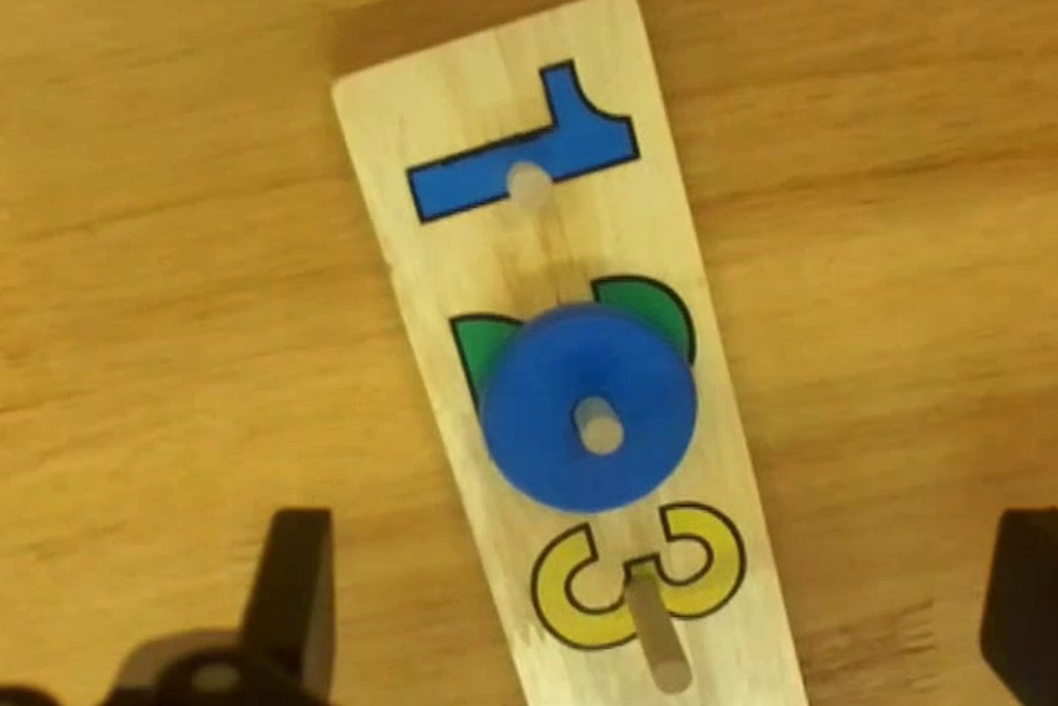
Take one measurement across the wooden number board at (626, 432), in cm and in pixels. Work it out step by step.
Real span ~ 5.2 cm
Endpoints: (456, 479), (735, 402)
Span in pixels = sqrt((735 - 456)**2 + (479 - 402)**2) = 289 px
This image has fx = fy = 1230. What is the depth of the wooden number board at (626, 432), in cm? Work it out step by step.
Distance = focal length * real span / span in pixels = 1230 * 5.2 / 289 = 22.1 cm
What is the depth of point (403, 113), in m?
0.204
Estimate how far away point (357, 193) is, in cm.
21.4
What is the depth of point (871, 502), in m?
0.234
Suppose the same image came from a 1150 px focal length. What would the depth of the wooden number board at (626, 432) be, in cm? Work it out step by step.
Distance = focal length * real span / span in pixels = 1150 * 5.2 / 289 = 20.7 cm
